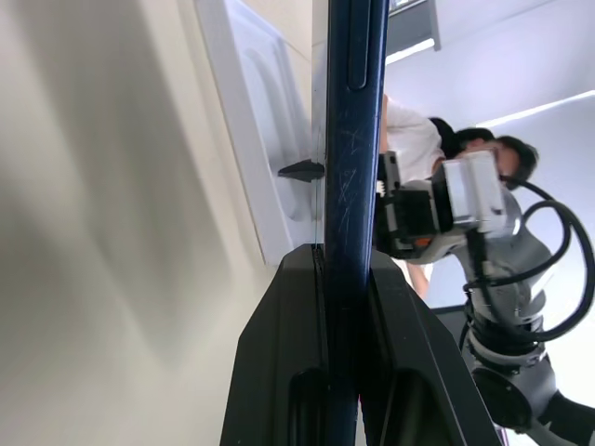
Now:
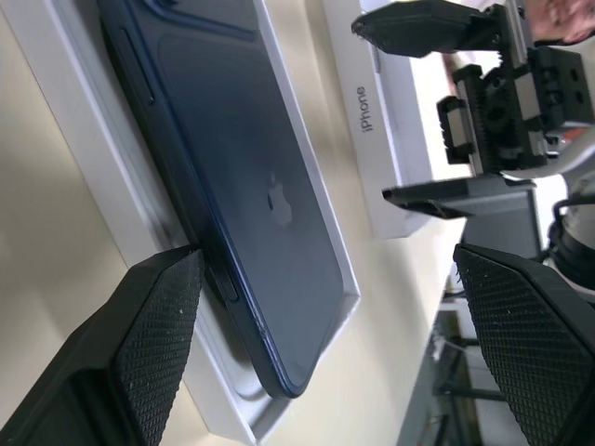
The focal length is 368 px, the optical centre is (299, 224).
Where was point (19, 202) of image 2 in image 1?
[152, 203]
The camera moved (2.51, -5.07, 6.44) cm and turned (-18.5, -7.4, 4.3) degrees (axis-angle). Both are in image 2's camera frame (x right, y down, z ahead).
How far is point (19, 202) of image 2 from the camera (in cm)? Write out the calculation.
In image 1: (152, 203)
Lens distortion: too large to triangulate
Estimated depth ≈ 9.2 cm
